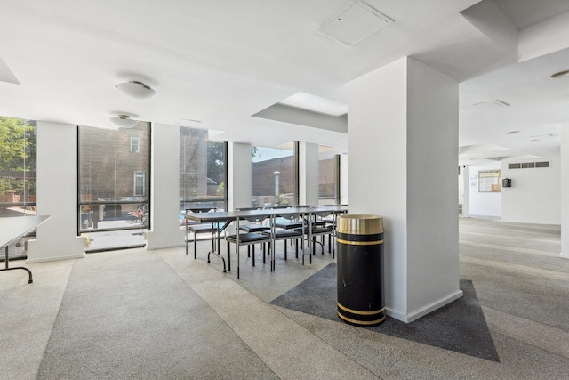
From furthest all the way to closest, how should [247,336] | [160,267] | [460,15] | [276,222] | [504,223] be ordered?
[504,223]
[276,222]
[160,267]
[247,336]
[460,15]

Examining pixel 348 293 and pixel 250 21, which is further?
pixel 348 293

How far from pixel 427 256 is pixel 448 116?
152 centimetres

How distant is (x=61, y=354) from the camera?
2.16m

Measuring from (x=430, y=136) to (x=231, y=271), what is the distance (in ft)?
10.6

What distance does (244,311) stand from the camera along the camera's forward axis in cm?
291

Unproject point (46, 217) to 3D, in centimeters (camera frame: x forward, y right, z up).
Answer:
(397, -334, -39)

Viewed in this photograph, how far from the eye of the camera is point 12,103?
3990mm

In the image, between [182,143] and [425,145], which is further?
[182,143]

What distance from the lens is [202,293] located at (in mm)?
3420

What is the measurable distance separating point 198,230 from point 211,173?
90.6 inches

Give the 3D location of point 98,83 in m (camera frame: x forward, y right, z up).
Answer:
(3.30, -2.17, 1.25)

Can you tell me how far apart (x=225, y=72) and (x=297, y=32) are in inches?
42.8

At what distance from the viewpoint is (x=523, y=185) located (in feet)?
36.9

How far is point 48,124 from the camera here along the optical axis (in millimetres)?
5074

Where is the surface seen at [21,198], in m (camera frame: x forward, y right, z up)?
(5.07, -4.70, -0.16)

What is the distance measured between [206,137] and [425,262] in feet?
19.0

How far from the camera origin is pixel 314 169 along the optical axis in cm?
851

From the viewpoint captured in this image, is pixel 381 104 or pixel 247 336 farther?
pixel 381 104

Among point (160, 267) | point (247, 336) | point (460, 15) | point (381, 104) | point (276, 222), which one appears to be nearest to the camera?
point (460, 15)

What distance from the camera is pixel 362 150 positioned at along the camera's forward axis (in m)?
3.02

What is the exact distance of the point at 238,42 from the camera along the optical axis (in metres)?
2.40

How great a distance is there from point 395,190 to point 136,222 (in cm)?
553
